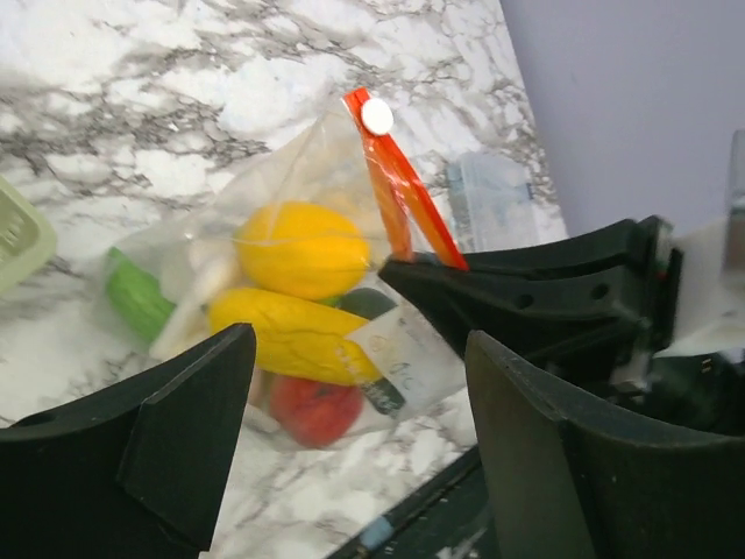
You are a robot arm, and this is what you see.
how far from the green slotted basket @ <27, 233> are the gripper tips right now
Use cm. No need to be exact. 22
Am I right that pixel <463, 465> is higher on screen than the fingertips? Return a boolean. False
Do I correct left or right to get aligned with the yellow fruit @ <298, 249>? left
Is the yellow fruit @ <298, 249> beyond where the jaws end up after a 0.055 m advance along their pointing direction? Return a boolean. True
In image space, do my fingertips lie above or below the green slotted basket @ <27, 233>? Below
